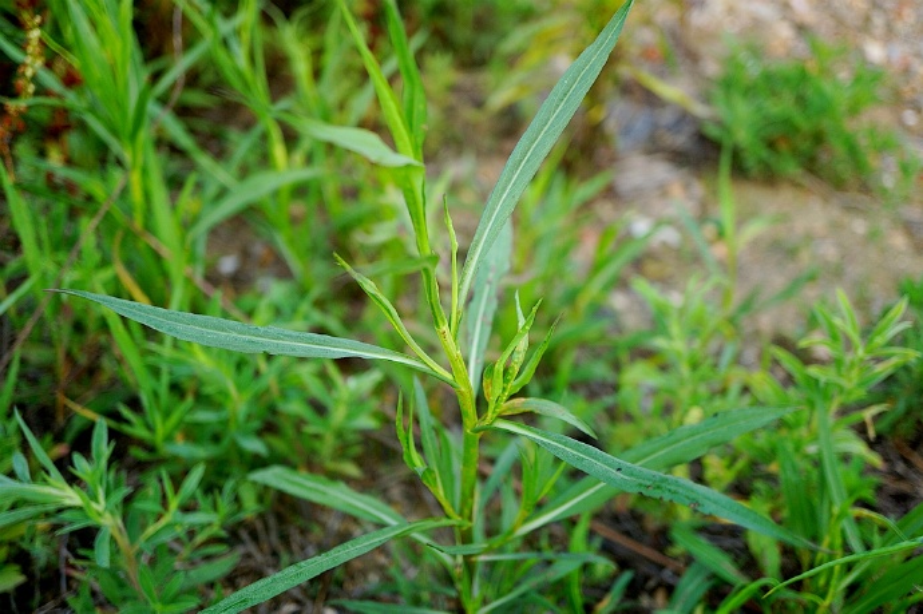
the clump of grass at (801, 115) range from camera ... 92 cm
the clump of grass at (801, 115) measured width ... 21 cm
